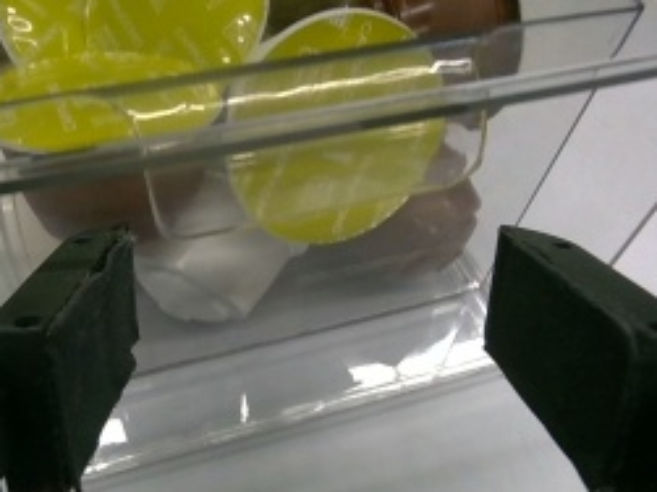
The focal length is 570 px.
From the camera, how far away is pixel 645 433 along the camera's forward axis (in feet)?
0.254

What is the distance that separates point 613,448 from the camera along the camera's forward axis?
7.9 centimetres

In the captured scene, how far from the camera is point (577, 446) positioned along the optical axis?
0.280 ft

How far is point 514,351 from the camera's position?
0.100 metres

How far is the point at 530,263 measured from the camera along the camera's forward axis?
95 millimetres

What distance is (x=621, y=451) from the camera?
78mm

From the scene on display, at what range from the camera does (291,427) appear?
20.5 centimetres

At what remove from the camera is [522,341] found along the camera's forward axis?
0.097 meters
